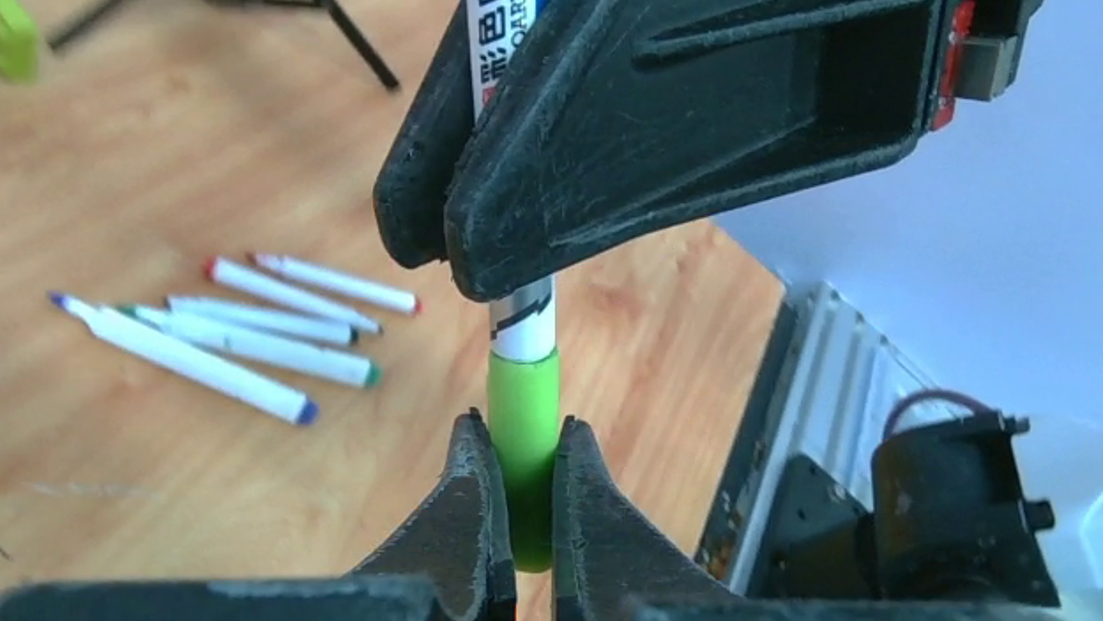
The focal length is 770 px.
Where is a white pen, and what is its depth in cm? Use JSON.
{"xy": [117, 329], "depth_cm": 30.1}
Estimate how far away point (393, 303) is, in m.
0.385
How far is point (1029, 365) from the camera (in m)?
0.626
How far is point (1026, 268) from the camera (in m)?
0.585
